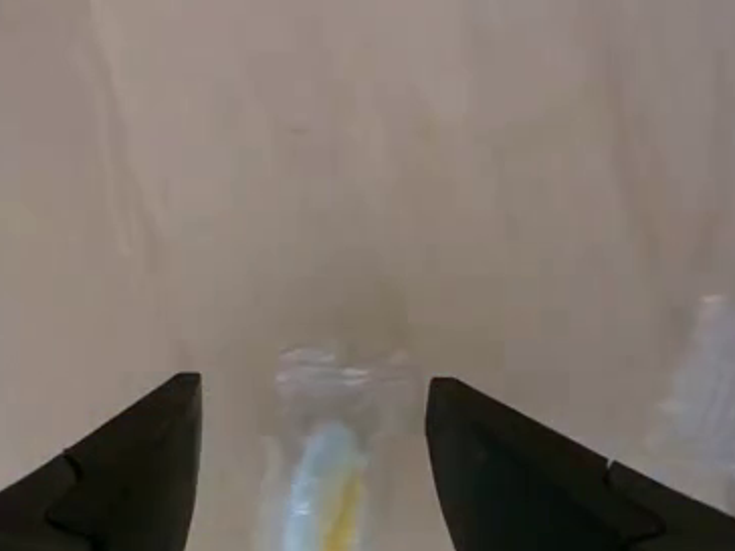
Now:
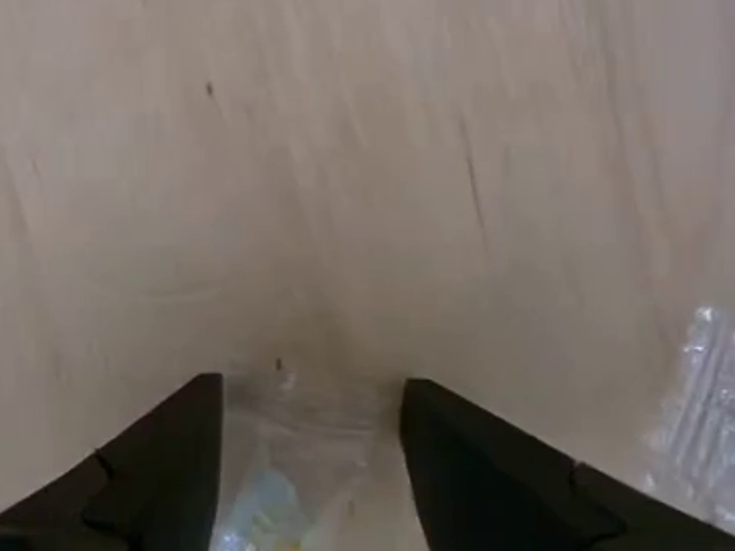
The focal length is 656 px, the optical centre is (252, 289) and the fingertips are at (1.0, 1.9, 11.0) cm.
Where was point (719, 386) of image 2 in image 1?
[727, 363]
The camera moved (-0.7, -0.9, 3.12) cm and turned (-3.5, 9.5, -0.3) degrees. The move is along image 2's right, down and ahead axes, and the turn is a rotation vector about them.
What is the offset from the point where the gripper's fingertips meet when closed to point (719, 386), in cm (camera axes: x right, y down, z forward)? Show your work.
Same point in image 1: (727, 363)
Lens distortion: small
With the camera's turn undone = (727, 363) rotated by (3.5, -9.5, 0.3) degrees = (576, 319)
Disparity in x = 576 - 719 = -143 px
Pixels from centre = 576 - 252 = 324 px
Depth = (focal length · move right - pixels from centre · move ahead) / disparity = (656 · (-0.7) - 324 · 3.12) / (-143) = (-459.2 - 1010.88) / (-143) = -1470.08 / (-143) = 10.3 cm
Right of the camera = (x - centre x) · depth / focal length = (719 - 252) · 10.3 / 656 = 7.3 cm
Down from the camera = (y - centre y) · depth / focal length = (386 - 289) · 10.3 / 656 = 1.5 cm
From the fingertips = (right, down, depth) - fingertips = (7.3, 1.5, 10.3) - (1.0, 1.9, 11.0) = (6.3, -0.4, -0.7) cm
Between the fingers? no
